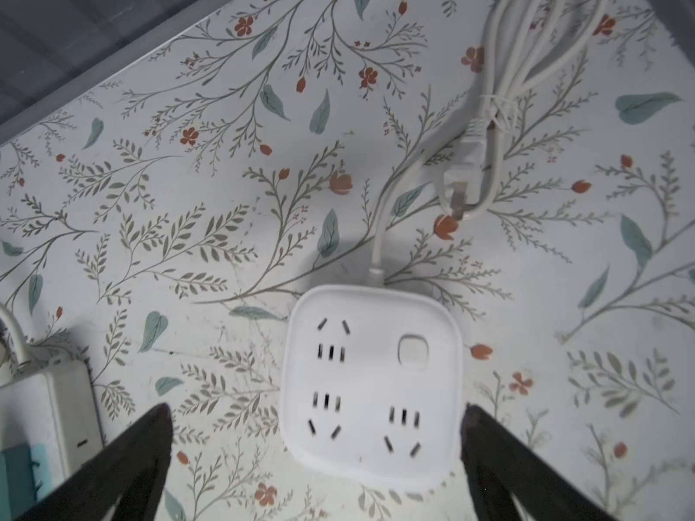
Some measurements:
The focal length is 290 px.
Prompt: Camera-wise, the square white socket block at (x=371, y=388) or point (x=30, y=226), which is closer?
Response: the square white socket block at (x=371, y=388)

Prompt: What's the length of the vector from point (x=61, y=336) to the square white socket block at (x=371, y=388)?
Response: 9.8 inches

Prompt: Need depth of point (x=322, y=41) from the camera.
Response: 8.4 inches

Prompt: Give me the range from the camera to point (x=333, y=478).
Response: 7.5 inches

